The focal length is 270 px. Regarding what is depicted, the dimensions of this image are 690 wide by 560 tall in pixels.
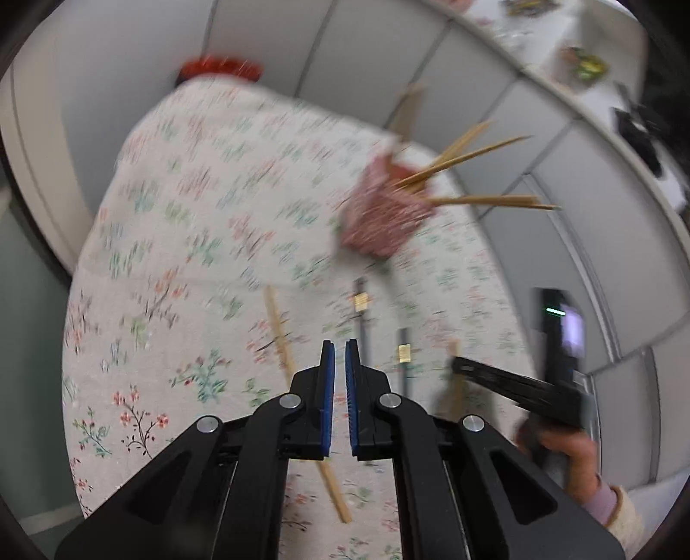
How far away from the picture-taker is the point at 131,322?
0.18 meters

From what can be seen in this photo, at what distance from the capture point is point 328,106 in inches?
34.05

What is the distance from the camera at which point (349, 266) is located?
30.5 centimetres

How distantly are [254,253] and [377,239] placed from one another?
0.14 metres

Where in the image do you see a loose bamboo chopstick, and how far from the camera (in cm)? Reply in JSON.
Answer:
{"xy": [280, 337], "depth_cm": 23.6}

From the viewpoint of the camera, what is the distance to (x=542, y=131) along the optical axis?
2.086 feet

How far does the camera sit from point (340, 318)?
269 millimetres

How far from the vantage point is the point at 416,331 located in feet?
0.97

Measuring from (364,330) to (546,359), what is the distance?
179 mm

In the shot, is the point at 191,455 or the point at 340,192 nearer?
the point at 191,455

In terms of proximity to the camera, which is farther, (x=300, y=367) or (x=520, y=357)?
(x=520, y=357)

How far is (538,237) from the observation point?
0.71m

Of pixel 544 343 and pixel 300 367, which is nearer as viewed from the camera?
pixel 544 343

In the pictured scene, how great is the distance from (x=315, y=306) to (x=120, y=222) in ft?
0.77

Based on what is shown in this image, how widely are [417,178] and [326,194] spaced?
0.13m

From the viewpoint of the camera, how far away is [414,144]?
3.469 feet

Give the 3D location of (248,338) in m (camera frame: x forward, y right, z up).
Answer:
(0.223, -0.082, -0.048)

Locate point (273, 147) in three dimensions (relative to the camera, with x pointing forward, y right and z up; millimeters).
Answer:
(355, -103, 208)
